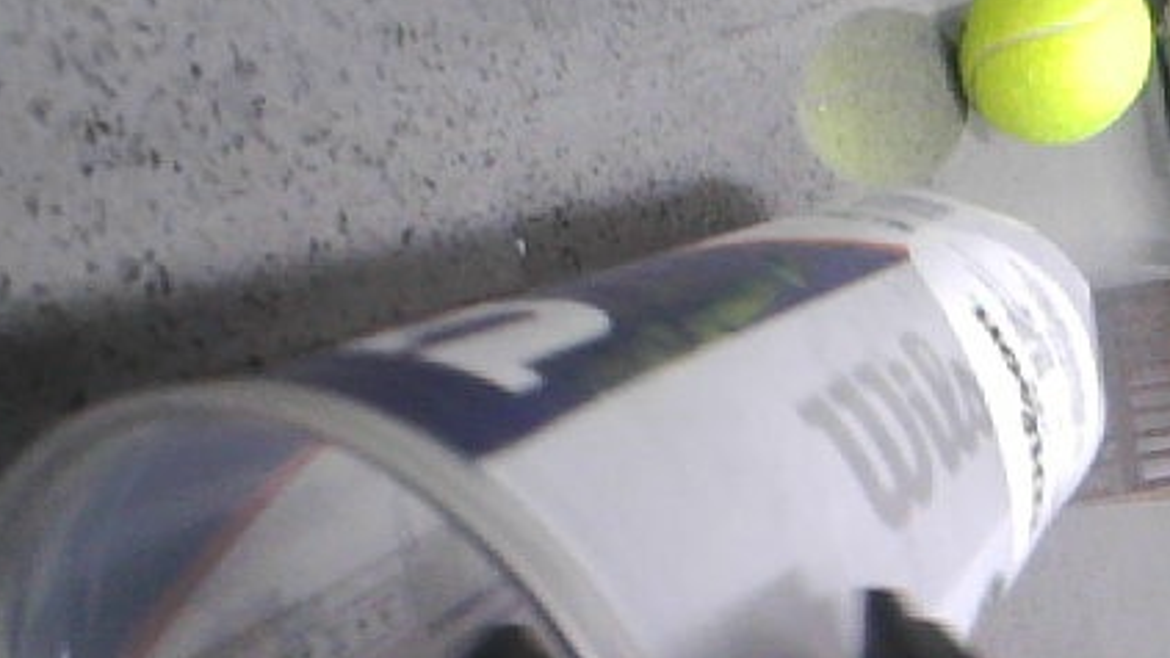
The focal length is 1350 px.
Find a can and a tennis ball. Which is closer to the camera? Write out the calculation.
Can: pixel (662, 463), depth ≈ 11.4 cm
Tennis ball: pixel (1055, 42), depth ≈ 45.1 cm
Compare the depths: 11.4 < 45.1
Answer: can
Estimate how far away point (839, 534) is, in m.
0.13
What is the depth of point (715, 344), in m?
0.13
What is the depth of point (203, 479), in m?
0.15
